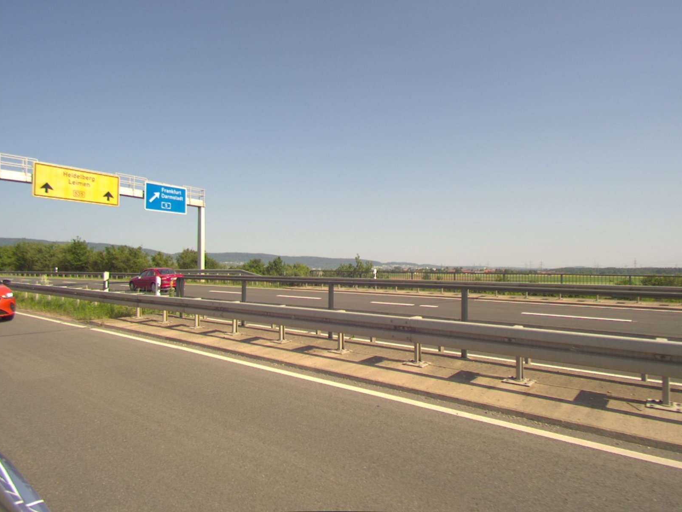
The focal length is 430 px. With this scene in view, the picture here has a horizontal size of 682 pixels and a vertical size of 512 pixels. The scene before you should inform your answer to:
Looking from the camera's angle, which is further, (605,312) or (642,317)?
(605,312)

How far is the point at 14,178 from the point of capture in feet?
84.5

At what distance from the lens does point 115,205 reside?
3026cm

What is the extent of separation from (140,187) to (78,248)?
34.9 m

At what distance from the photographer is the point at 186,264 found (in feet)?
137

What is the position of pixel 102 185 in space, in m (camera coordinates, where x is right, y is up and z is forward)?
(-16.71, 4.75, 29.56)

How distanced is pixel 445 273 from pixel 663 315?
9.77 meters

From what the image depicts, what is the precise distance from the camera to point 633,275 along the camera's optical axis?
16894mm

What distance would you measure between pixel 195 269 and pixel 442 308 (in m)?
30.9

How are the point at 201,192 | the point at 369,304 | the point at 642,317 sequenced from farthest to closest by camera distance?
the point at 201,192
the point at 369,304
the point at 642,317

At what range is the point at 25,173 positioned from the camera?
26.1m

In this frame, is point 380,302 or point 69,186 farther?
point 69,186

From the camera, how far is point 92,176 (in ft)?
95.3

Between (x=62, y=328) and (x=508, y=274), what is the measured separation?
57.4 ft

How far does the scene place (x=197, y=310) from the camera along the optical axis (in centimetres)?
829

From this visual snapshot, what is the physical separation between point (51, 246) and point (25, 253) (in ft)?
25.8

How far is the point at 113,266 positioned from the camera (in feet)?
171

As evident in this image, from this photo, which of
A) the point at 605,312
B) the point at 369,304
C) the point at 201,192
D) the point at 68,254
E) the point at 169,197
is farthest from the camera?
the point at 68,254

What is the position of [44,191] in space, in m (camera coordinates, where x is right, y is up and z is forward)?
(-18.83, 3.98, 26.79)

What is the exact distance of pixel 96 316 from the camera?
10637mm

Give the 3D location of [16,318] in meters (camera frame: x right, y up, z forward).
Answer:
(-9.14, -1.72, 11.90)

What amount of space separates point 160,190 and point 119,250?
25.3 metres
